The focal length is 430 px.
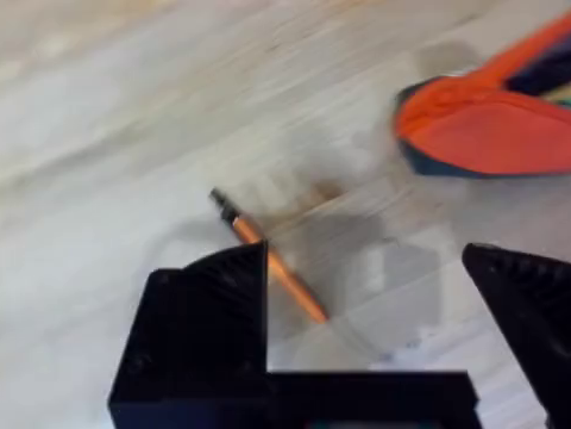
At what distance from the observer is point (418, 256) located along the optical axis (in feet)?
1.21

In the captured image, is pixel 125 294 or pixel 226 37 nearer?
pixel 125 294

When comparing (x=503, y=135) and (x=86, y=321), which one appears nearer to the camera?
(x=503, y=135)

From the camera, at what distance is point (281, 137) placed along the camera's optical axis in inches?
14.80

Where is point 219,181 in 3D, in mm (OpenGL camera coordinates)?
(-57, 28, -371)

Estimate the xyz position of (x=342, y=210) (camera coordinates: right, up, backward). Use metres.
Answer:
(0.048, 0.004, -0.371)

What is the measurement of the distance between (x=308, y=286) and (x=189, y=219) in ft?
0.38

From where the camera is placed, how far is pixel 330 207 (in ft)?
1.22

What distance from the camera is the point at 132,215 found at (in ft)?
1.21

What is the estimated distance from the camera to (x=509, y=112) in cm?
28.9

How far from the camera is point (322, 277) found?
366mm

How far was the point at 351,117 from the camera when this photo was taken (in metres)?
0.38

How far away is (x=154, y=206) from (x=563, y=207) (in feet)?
1.14

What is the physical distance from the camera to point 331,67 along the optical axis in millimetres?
383

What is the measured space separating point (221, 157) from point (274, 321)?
0.15 m

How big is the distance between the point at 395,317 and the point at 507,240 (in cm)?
11.5

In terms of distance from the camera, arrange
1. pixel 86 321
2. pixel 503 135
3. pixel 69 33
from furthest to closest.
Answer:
pixel 69 33 → pixel 86 321 → pixel 503 135

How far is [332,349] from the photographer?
14.25 inches

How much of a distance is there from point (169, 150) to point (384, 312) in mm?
230

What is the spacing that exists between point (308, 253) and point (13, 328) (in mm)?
258

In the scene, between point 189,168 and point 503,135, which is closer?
point 503,135

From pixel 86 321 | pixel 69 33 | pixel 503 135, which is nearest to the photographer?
pixel 503 135

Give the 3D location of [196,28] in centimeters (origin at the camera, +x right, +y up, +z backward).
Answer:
(-7.9, 16.6, -38.5)
